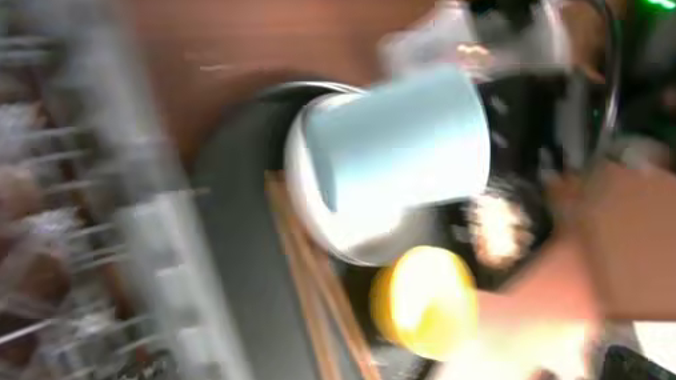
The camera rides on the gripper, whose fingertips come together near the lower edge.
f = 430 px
| fingertip distance (the cup) | 13.3cm |
| axial distance tip to the chopsticks | 26.4cm |
| claw tip to the yellow bowl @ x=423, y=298 distance | 42.6cm |
| the chopsticks lateral displacement from the gripper axis | left by 7.6cm |
